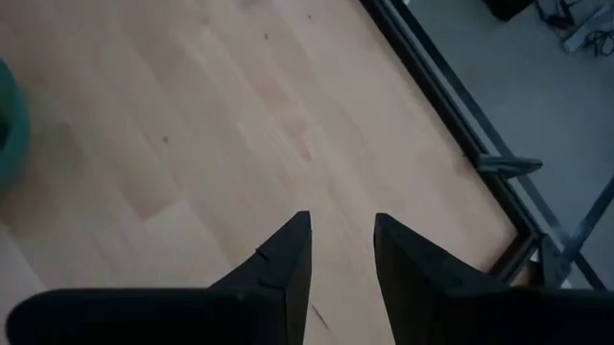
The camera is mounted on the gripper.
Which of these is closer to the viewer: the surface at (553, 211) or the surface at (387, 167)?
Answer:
surface at (387, 167)
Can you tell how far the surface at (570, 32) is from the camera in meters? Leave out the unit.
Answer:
2.046
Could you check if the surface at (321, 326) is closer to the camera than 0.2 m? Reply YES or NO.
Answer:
NO
